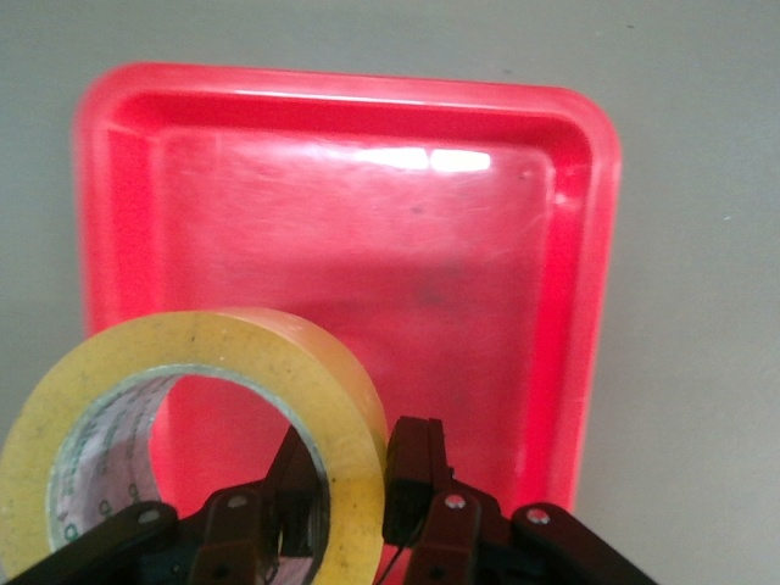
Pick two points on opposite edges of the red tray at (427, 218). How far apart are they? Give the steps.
True size ≈ 26.5 cm
Edges: (82, 243), (600, 308)
Size in pixels = √((600 − 82)² + (308 − 243)²) = 522 px
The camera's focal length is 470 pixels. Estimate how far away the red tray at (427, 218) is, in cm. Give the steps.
Depth = focal length × true size ÷ size in pixels = 470 × 26.5 ÷ 522 = 23.9 cm
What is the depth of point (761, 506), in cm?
29.5
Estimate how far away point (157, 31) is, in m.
0.238
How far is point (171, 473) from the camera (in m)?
0.283
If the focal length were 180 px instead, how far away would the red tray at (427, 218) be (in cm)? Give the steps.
Depth = focal length × true size ÷ size in pixels = 180 × 26.5 ÷ 522 = 9.1 cm
